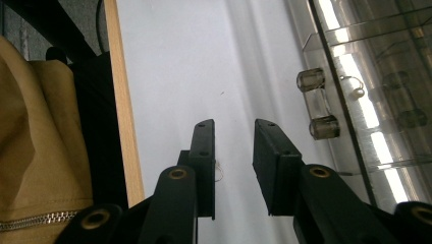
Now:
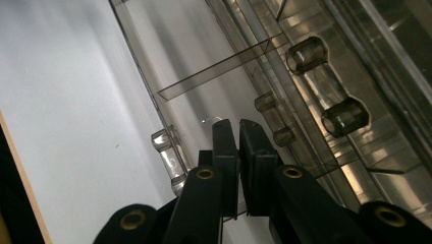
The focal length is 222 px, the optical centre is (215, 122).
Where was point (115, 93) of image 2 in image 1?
[231, 43]
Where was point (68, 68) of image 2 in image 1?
[191, 12]
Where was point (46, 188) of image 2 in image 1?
[145, 115]
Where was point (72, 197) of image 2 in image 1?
[168, 130]
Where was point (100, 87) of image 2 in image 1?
[217, 36]
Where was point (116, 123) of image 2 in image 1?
[226, 71]
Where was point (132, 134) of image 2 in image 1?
[240, 85]
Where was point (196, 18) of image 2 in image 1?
out of view
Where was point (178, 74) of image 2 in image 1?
[297, 40]
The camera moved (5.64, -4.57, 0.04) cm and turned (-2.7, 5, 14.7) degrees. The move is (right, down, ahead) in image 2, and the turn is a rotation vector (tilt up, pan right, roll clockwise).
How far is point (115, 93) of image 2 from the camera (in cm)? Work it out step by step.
In image 1: (231, 43)
Lens distortion: small
With the camera's turn undone = (231, 43) rotated by (2.7, -5, -14.7) degrees = (190, 32)
Parallax in x = 190 − 115 = 75 px
Pixels from centre = 190 − 215 = -25 px
Depth = (focal length × move right − pixels from centre × move ahead) / parallax = (222 × 5.64 − (-25) × 0.04) / 75 = (1252.08 − (-1)) / 75 = 1253.08 / 75 = 16.7 cm
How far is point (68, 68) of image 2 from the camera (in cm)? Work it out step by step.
In image 1: (191, 12)
Lens distortion: small
With the camera's turn undone = (191, 12) rotated by (2.7, -5, -14.7) degrees = (141, 9)
Parallax in x = 141 − 68 = 73 px
Pixels from centre = 141 − 215 = -74 px
Depth = (focal length × move right − pixels from centre × move ahead) / parallax = (222 × 5.64 − (-74) × 0.04) / 73 = (1252.08 − (-2.96)) / 73 = 1255.04 / 73 = 17.2 cm
